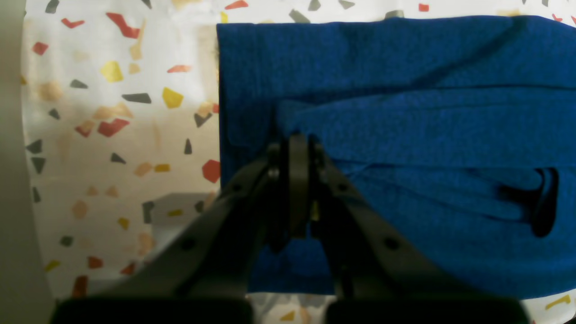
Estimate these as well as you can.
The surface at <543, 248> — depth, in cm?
Approx. 15.9 centimetres.
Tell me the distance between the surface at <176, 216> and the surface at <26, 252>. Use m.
Approx. 0.108 metres.
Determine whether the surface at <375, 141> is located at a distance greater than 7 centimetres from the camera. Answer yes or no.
Yes.
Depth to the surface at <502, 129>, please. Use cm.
Approx. 14.4 centimetres.
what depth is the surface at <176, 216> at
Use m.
Approx. 0.160 metres.
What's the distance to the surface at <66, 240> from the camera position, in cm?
Approx. 14.8 centimetres.
